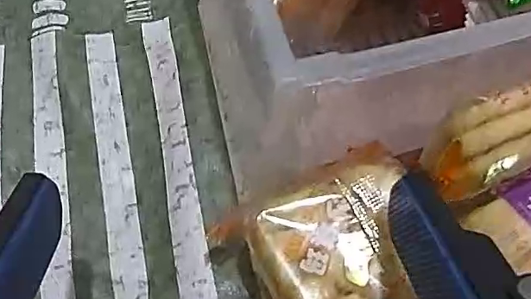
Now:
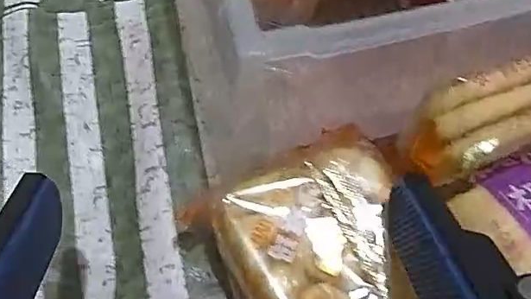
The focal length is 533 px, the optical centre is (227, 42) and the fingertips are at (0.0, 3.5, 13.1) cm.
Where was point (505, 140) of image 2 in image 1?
[525, 155]
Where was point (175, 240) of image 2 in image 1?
[207, 256]
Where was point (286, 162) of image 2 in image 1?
[315, 179]
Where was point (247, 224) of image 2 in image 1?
[280, 239]
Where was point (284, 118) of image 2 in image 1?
[312, 136]
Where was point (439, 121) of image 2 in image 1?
[463, 139]
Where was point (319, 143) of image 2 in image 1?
[345, 160]
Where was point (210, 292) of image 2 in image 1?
out of view
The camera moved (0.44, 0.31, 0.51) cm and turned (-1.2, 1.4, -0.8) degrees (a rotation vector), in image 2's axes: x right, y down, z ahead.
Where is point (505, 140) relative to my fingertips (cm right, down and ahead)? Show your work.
Same point in image 1: (525, 155)
Lens distortion: too large to triangulate
Estimated depth ≈ 12.0 cm
Right of the camera ≈ 7.0 cm
Down from the camera ≈ 2.5 cm
From the fingertips = (right, down, depth) - fingertips = (7.0, 2.5, 12.0) - (0.0, 3.5, 13.1) = (7.0, -1.0, -1.1) cm
Between the fingers? no
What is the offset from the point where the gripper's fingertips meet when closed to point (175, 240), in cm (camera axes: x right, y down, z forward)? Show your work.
Same point in image 1: (207, 256)
Lens distortion: significant, but it mostly cancels in the depth
Without the rotation = (207, 256) rotated by (1.2, -1.4, 0.8) degrees = (191, 243)
Disparity in x = 191 - 175 = 16 px
Pixels from centre = 191 - 227 = -36 px
Depth = (focal length × move right - pixels from centre × move ahead) / disparity = (533 × 0.44 - (-36) × 0.51) / 16 = (234.52 - (-18.36)) / 16 = 252.88 / 16 = 15.8 cm
Right of the camera ≈ -1.6 cm
Down from the camera ≈ 6.2 cm
From the fingertips = (right, down, depth) - fingertips = (-1.6, 6.2, 15.8) - (0.0, 3.5, 13.1) = (-1.6, 2.7, 2.7) cm
Between the fingers? no
